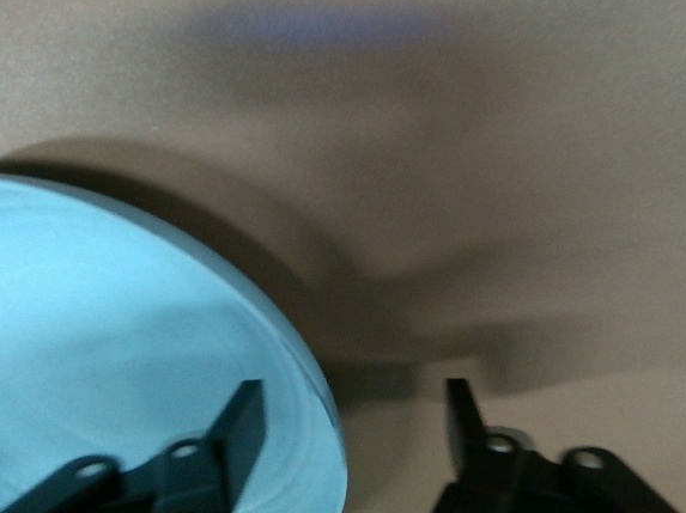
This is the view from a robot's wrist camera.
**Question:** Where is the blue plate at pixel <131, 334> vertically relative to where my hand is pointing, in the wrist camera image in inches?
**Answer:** up: 0.9

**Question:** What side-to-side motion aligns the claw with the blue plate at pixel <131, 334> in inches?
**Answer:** left: 3.1

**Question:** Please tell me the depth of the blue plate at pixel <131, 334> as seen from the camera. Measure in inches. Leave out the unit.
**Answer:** 6.4

